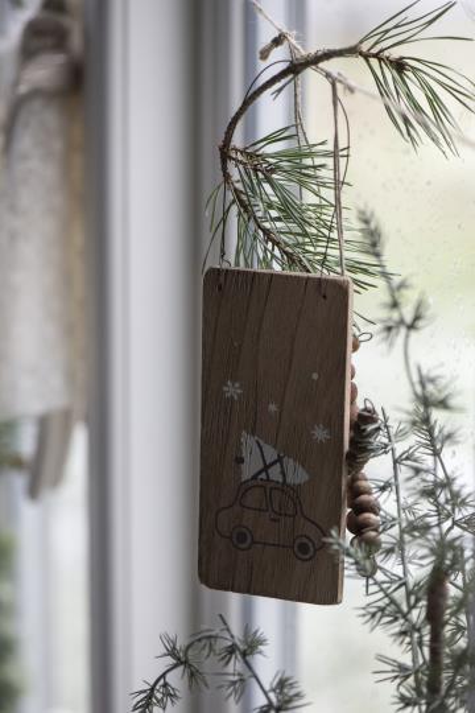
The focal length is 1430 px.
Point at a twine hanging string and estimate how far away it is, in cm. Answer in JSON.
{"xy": [338, 180], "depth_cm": 64.1}
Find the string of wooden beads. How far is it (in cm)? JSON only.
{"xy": [358, 477], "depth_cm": 65.1}
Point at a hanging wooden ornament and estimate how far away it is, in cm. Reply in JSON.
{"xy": [273, 432], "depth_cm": 65.0}
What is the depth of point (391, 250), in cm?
81.4
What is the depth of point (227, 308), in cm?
65.8
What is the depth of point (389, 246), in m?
0.82
